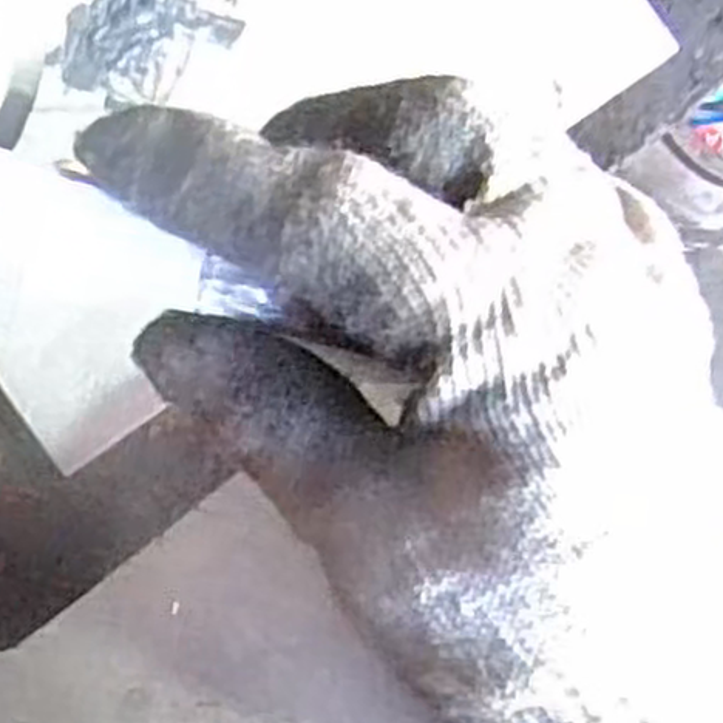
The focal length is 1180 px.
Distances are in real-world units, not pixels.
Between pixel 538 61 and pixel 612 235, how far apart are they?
31.1cm

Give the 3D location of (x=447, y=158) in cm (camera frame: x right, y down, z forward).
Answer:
(1.4, -3.3, 19.1)

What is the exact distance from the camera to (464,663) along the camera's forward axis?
18.7 cm

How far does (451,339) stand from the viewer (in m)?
0.174

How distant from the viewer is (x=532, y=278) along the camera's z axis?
0.177m

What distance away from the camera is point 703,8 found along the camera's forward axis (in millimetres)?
513

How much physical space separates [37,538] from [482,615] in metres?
0.304

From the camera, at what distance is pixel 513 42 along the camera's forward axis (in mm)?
486

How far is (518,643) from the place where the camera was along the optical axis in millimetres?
181

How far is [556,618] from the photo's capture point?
17.9 centimetres

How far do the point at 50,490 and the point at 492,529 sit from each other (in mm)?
307

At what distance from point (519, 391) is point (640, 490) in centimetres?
2.9

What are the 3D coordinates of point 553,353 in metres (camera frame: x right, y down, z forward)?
(0.028, -0.001, 0.173)

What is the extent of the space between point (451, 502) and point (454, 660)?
0.088 ft

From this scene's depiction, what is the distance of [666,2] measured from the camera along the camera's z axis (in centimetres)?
51.0

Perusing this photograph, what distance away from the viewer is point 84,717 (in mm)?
723

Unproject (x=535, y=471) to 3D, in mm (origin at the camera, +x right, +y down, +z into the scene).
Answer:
(26, 16, 175)

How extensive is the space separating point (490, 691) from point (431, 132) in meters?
0.090
